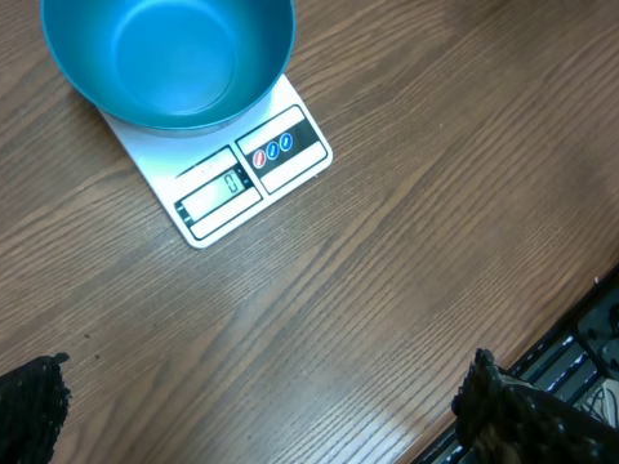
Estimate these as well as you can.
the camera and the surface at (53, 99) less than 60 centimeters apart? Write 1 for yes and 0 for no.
1
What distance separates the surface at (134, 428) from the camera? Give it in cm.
The surface at (134, 428) sits about 32.5 centimeters away.
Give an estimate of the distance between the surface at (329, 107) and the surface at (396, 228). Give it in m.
Roughly 0.132 meters in a straight line.
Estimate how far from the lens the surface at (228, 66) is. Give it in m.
0.351 meters from the camera.
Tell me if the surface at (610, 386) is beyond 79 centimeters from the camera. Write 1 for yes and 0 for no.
0
